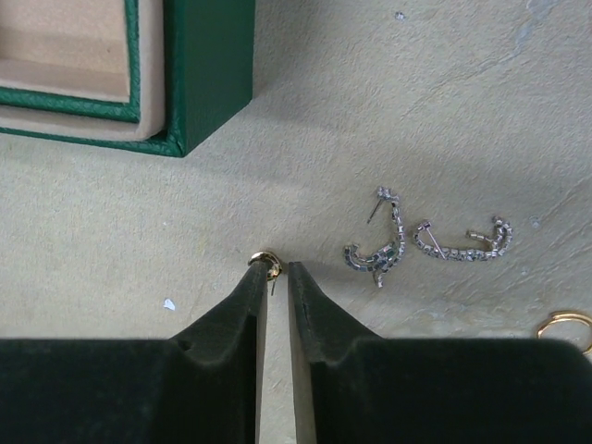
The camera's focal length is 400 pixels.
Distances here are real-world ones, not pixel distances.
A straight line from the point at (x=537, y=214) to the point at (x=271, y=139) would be 9 cm long.
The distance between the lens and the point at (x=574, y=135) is 12 cm.
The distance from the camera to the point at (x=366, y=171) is 14 cm.
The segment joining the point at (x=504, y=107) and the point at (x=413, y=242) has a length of 5 cm.
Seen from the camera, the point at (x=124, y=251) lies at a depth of 16 cm.
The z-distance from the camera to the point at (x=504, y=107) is 12 cm.
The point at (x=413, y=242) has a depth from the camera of 14 cm.
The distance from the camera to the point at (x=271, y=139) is 13 cm.
